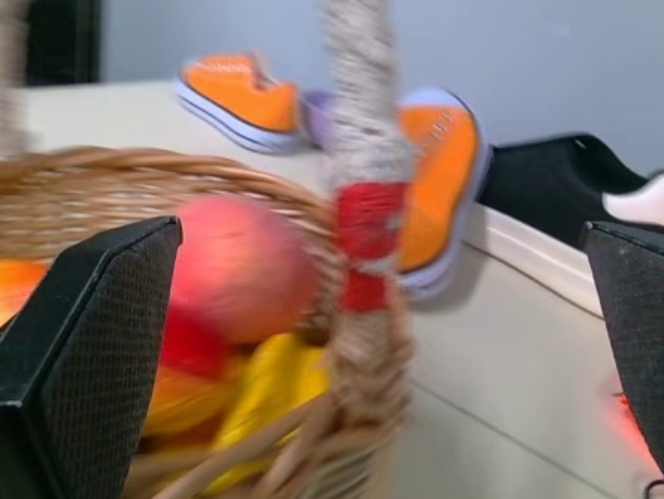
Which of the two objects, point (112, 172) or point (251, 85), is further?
point (251, 85)

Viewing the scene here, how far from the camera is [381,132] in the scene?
131 mm

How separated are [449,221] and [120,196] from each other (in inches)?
9.31

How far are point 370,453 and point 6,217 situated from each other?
7.38 inches

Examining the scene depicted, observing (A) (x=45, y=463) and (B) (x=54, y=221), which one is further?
(B) (x=54, y=221)

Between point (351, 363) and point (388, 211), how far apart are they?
0.04 meters

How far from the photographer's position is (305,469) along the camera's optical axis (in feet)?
0.45

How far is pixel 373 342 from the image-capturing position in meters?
0.15

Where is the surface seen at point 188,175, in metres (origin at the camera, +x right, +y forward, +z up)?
(-0.068, 0.278, 0.035)

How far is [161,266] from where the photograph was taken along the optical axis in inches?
3.65

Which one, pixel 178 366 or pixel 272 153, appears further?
pixel 272 153

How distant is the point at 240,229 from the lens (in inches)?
9.08

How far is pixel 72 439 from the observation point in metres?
0.06

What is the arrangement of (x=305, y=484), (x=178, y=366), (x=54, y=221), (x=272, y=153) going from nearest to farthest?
(x=305, y=484) → (x=178, y=366) → (x=54, y=221) → (x=272, y=153)

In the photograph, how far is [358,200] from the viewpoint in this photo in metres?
0.13

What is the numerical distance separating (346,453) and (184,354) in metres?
0.06

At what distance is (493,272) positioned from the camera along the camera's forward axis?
46.3cm

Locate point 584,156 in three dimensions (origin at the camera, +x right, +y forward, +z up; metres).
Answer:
(0.198, 0.458, 0.074)

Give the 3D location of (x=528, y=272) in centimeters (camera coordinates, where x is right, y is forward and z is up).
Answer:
(15.5, 46.6, -1.8)

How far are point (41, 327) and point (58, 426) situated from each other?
0.42 inches

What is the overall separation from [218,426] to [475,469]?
0.14m

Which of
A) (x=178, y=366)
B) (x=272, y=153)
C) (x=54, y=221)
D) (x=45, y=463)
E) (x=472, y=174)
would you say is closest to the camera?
(x=45, y=463)

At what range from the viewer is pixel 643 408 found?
0.08 meters
